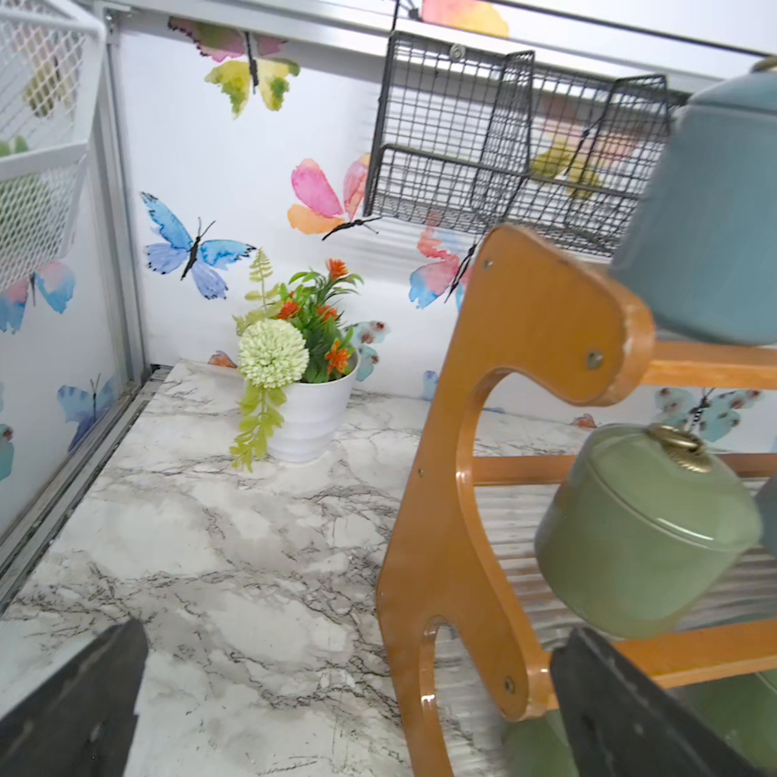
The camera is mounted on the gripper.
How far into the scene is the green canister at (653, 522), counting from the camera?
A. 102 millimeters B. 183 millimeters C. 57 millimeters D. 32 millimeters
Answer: B.
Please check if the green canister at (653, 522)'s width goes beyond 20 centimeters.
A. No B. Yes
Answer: A.
